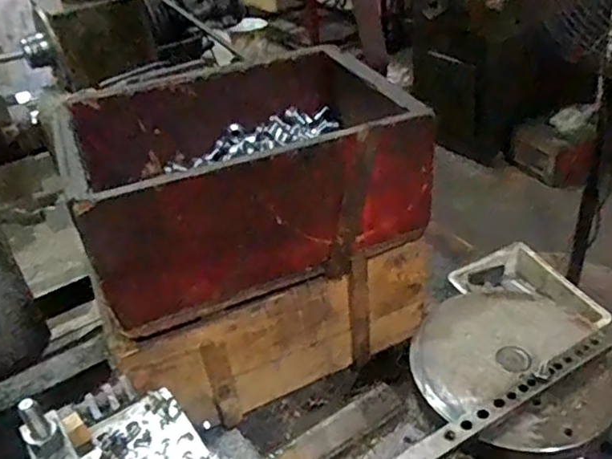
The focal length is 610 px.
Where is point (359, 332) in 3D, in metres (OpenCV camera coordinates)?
(0.064, 0.123, 0.726)

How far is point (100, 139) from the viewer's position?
28.51 inches

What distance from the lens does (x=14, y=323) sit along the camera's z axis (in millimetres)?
604

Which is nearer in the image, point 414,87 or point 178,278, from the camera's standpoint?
point 178,278

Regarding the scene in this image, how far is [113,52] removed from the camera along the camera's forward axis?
3.965ft

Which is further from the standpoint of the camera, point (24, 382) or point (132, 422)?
point (24, 382)

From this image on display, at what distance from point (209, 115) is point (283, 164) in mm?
231

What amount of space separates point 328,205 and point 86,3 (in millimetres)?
840

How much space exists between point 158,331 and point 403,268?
279 millimetres

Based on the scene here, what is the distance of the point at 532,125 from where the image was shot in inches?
96.25

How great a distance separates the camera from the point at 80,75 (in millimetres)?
1219

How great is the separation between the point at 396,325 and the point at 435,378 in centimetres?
20.4

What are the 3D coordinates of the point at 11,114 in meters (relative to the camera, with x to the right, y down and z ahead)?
(-0.530, -0.208, 1.136)

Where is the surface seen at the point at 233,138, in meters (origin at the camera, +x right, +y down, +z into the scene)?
(-0.089, -0.112, 0.761)

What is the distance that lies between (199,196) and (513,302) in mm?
333

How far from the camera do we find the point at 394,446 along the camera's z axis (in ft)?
1.819

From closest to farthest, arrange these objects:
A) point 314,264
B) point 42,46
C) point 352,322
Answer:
point 314,264
point 352,322
point 42,46

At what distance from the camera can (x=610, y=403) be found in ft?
1.703

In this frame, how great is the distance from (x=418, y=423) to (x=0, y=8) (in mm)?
2606

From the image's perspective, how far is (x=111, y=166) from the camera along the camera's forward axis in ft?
2.458

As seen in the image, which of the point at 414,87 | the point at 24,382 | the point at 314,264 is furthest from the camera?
the point at 414,87

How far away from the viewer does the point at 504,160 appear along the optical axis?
2.561m

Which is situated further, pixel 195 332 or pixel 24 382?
pixel 24 382
